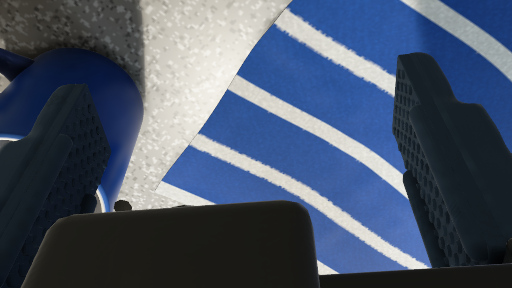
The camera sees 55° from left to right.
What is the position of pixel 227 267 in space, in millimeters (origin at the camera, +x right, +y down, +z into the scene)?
(-3, 12, 49)

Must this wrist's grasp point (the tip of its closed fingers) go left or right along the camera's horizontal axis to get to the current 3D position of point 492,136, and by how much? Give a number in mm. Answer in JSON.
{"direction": "right", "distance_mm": 57}

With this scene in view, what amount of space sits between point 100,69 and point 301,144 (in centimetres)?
13.5

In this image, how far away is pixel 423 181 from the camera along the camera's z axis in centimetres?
12.5

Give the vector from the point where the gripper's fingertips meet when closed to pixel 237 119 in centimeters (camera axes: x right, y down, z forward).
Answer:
(-0.8, -0.4, 15.6)

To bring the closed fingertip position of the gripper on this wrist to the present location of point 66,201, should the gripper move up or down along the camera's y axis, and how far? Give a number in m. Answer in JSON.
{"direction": "down", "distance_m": 0.028}

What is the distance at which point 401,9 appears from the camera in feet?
0.886

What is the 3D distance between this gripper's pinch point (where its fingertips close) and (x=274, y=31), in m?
0.130

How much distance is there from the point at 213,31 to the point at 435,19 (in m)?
0.125

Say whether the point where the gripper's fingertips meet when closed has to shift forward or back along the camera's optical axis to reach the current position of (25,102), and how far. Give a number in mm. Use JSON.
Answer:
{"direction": "forward", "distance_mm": 72}

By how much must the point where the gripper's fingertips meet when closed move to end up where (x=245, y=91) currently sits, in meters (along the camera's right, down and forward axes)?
(-0.003, -0.020, 0.144)

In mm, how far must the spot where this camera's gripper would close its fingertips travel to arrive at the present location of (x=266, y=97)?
148

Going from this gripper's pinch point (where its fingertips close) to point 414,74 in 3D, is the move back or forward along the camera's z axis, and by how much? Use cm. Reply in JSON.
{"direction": "back", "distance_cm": 2.2}

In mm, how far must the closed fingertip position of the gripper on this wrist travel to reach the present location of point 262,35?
134

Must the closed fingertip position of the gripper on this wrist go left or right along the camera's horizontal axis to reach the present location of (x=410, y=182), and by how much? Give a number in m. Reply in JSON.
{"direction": "right", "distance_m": 0.046}

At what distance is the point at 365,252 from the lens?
0.385 meters

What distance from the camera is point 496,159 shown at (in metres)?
0.104

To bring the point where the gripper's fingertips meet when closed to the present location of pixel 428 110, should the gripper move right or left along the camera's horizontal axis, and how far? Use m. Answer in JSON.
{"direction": "right", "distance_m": 0.047}

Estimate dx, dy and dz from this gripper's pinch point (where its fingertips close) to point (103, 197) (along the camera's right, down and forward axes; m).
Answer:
(-0.067, 0.037, 0.070)

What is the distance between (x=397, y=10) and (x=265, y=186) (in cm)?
14.7
